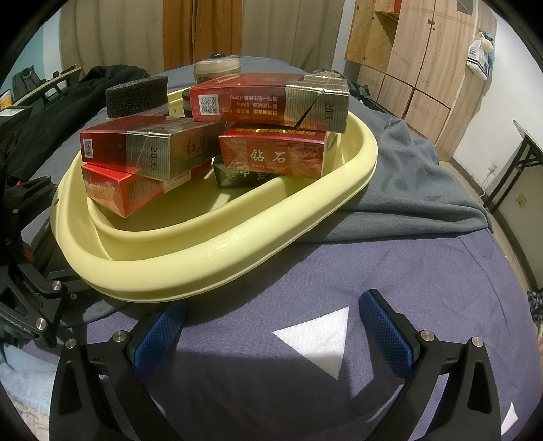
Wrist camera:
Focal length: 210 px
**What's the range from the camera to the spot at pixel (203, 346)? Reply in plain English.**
Measured from the camera, the spot at pixel (203, 346) is 8.6 centimetres away.

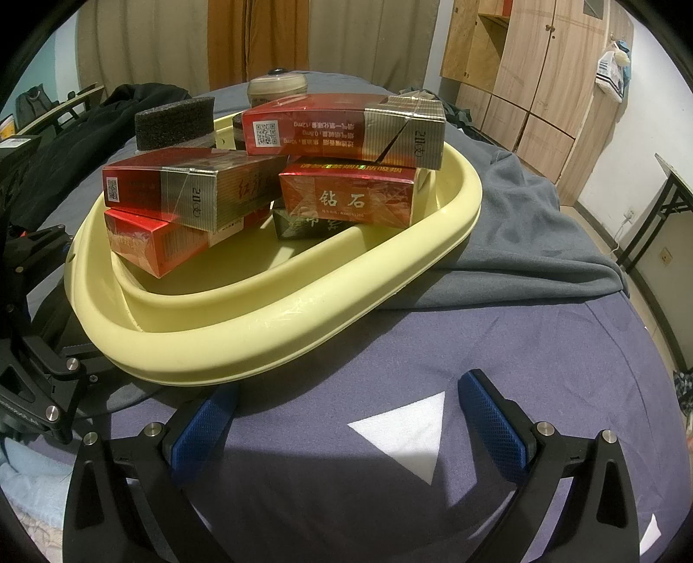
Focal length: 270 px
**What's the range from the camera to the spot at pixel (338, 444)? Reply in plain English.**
Measured from the camera, the spot at pixel (338, 444) is 8.8 centimetres away.

